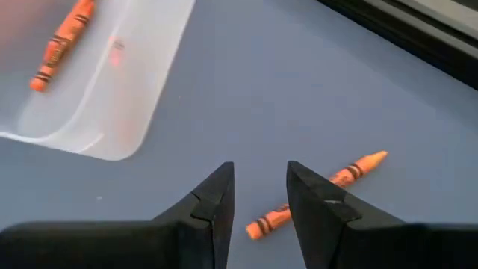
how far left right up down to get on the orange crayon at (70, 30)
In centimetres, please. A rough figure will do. left by 16 cm, up by 7 cm
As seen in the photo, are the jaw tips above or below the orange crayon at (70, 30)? below
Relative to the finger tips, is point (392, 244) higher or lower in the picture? lower
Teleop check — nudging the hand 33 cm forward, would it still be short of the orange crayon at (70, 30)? no
